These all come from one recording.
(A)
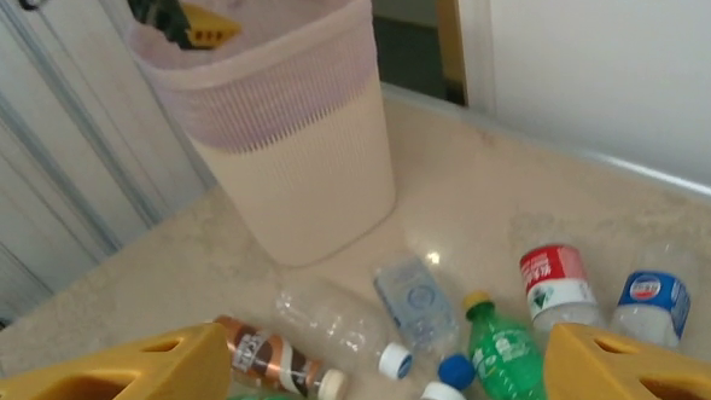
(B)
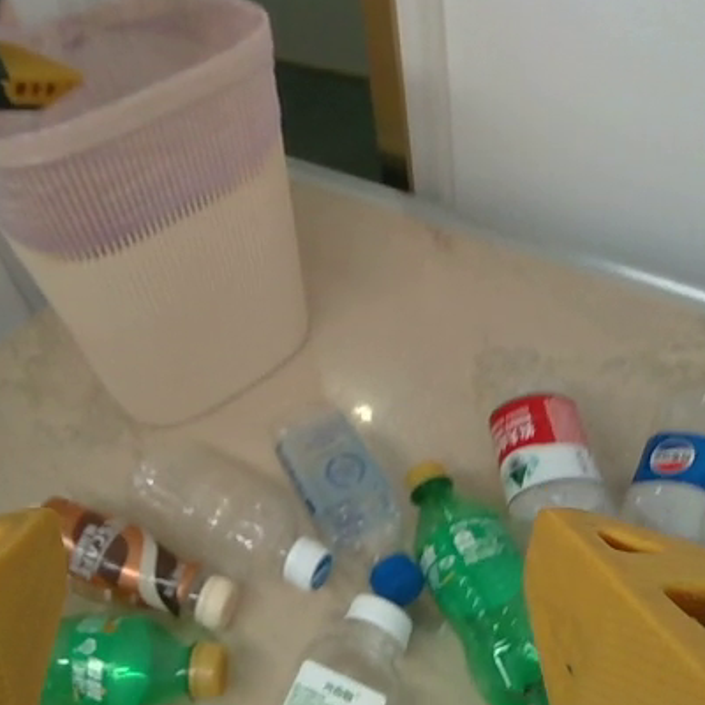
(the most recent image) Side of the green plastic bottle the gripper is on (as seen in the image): left
